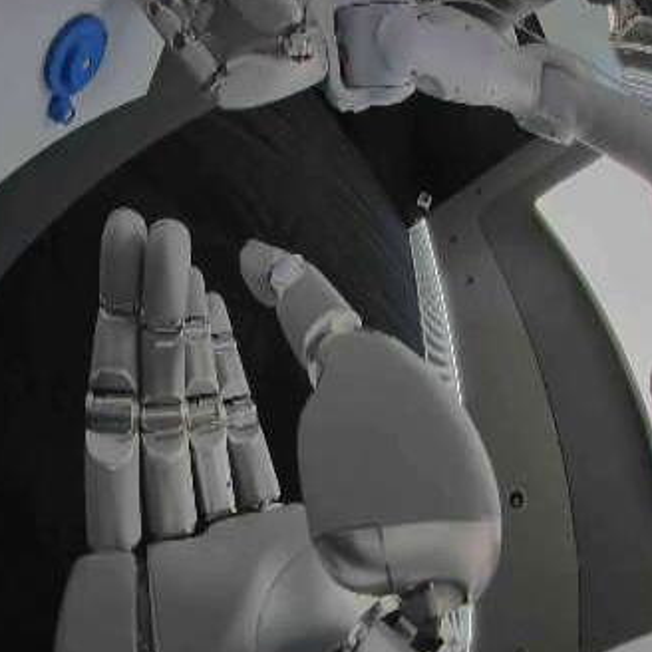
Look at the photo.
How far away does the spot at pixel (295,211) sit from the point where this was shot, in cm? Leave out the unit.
131.0
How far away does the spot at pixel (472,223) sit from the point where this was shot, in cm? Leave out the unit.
238.2
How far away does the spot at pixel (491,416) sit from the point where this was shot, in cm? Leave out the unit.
144.7
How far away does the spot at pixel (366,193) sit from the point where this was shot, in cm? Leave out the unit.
231.4
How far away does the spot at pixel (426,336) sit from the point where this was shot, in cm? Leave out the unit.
212.7
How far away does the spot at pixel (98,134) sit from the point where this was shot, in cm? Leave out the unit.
22.0
